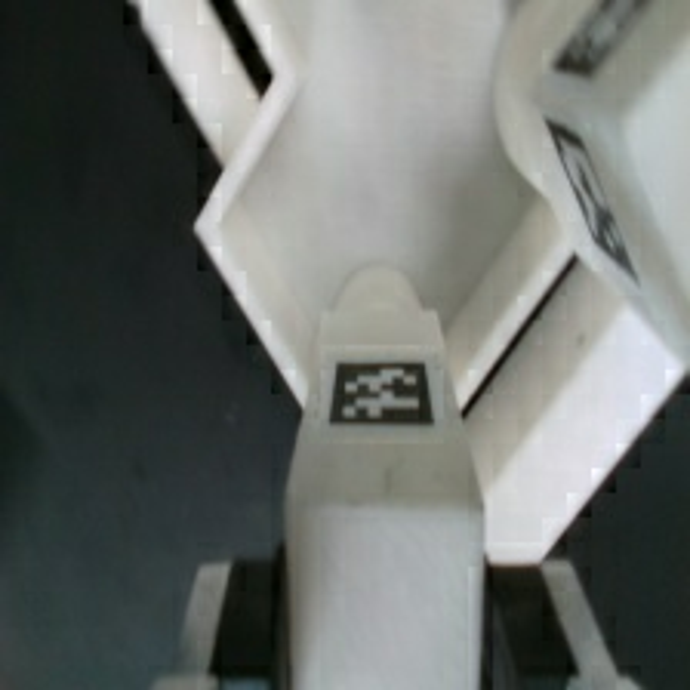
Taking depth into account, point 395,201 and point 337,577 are 9 cm apart.
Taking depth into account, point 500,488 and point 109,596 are 14 cm apart.
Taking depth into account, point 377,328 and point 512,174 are 6 cm apart.
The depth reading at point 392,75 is 14 cm.
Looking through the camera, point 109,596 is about 18 cm away.
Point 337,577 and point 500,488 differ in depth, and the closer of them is point 337,577.
